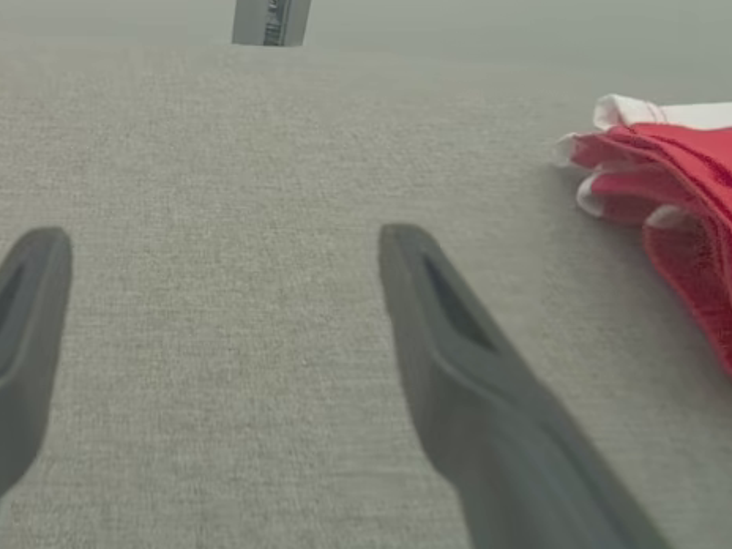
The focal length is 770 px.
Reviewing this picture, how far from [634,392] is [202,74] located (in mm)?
246

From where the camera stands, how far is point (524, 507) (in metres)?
0.07

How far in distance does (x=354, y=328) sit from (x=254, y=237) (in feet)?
0.17

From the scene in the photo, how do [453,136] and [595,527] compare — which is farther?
[453,136]

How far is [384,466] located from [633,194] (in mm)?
152

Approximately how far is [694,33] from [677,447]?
68.0 cm

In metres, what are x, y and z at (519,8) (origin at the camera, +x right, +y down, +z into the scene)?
(0.144, -0.255, 0.754)

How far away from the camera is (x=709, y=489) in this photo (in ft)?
0.77

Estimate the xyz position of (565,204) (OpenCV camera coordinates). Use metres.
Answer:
(0.079, -0.029, 0.332)

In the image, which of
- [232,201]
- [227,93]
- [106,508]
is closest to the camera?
[106,508]

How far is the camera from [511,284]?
282 millimetres

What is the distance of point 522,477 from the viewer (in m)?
0.07

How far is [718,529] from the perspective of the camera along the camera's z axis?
0.23 metres

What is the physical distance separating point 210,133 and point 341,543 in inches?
7.49

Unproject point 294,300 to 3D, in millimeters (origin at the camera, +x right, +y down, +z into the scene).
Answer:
(-24, 8, 251)

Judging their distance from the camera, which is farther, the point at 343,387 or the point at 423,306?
the point at 343,387

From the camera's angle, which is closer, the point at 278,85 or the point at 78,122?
the point at 78,122

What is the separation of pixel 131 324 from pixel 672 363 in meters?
0.17

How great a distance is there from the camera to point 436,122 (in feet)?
1.23

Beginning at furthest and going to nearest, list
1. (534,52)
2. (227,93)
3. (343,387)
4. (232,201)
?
(534,52) → (227,93) → (232,201) → (343,387)

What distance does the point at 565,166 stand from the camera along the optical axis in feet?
1.18

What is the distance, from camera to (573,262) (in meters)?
0.30

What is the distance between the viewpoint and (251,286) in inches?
9.91
